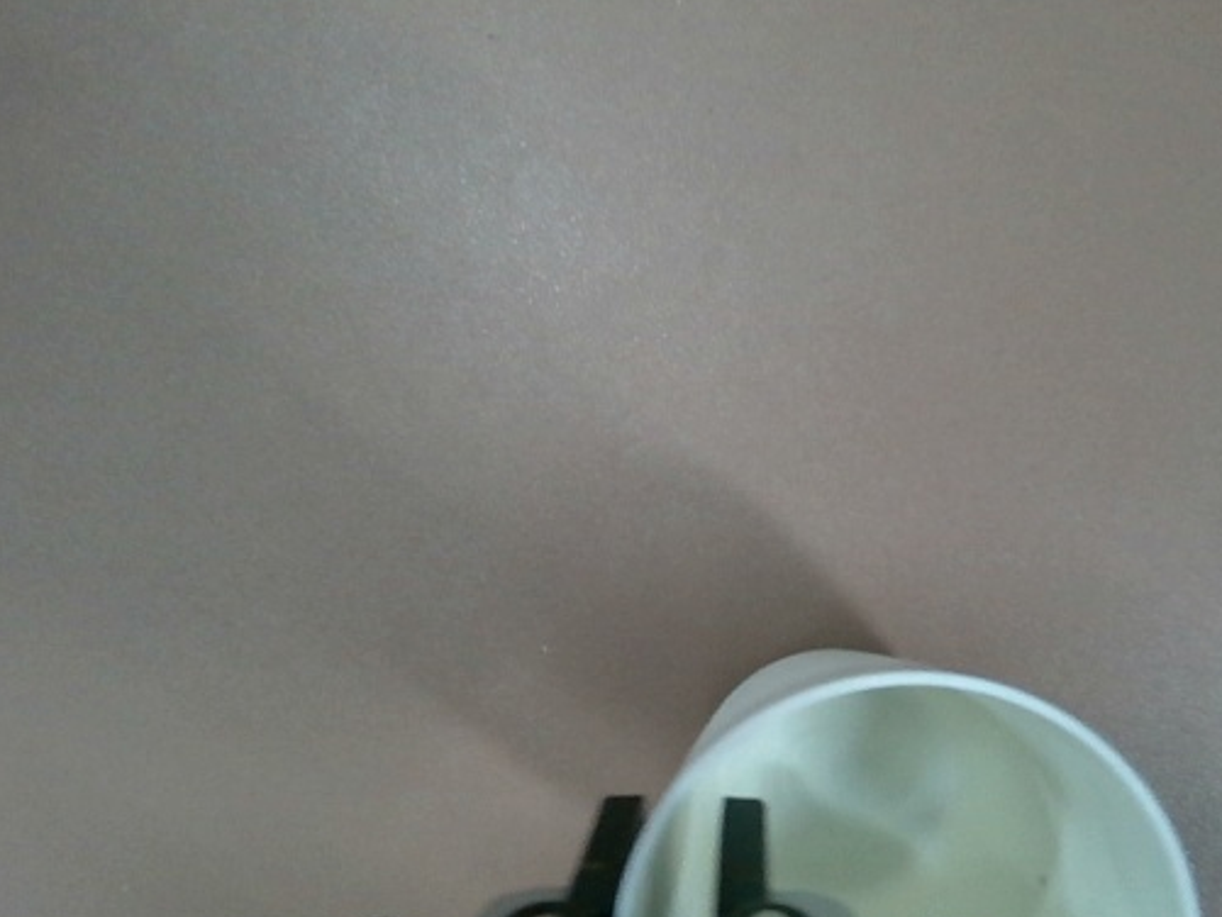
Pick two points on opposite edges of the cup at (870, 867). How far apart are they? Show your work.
Actual size ≈ 7.9 cm
Edge pixels: (620, 889), (1179, 841)
Apparent size = sqrt((1179 - 620)^2 + (889 - 841)^2) = 561 px
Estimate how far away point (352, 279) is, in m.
0.201
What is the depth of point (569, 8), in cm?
19.6
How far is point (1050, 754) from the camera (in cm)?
16.6
